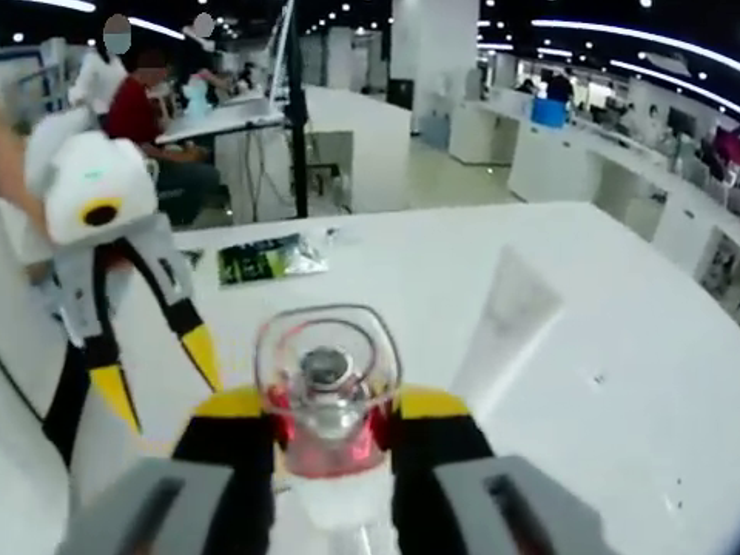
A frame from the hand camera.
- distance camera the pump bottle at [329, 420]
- 7.6 centimeters.
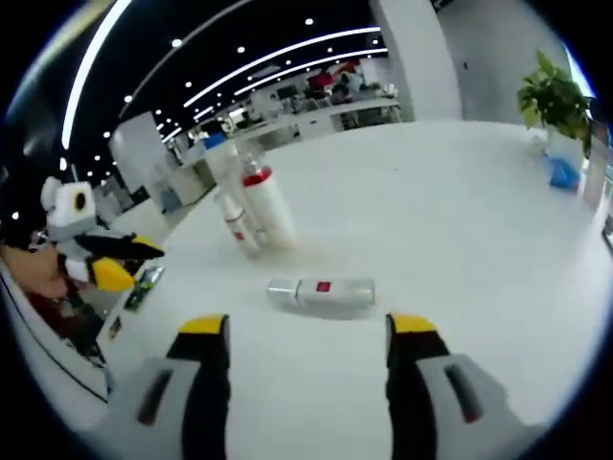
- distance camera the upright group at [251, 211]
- 29.9 centimeters.
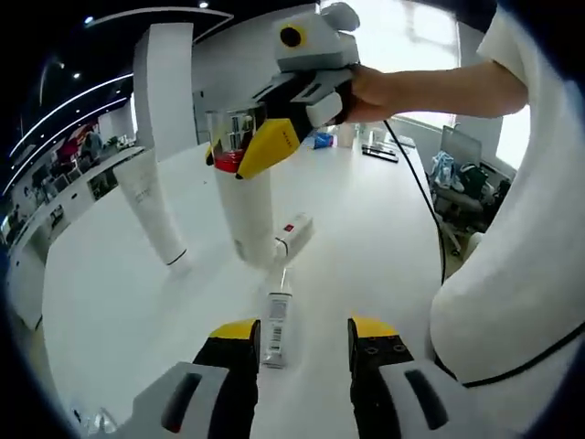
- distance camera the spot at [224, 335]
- 8.1 centimeters.
